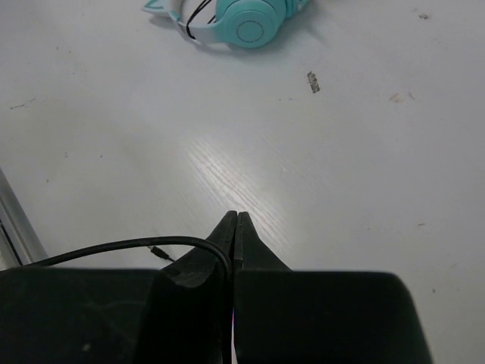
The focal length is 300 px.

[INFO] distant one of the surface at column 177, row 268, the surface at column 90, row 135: surface at column 90, row 135
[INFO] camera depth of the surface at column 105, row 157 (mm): 383
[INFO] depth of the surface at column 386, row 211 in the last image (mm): 310
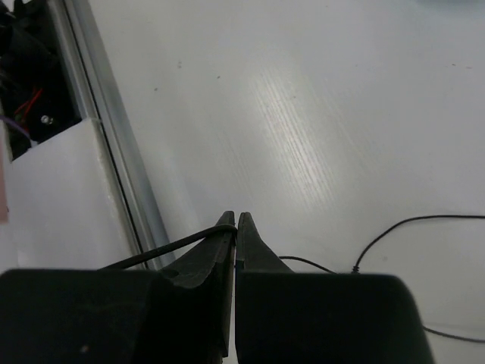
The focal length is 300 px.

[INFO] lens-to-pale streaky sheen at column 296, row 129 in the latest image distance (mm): 311
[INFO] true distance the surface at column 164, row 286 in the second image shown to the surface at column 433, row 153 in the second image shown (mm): 308
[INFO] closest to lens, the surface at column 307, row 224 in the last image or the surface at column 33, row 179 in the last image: surface at column 307, row 224 in the last image
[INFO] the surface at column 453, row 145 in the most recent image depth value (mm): 277
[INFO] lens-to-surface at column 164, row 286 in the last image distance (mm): 36
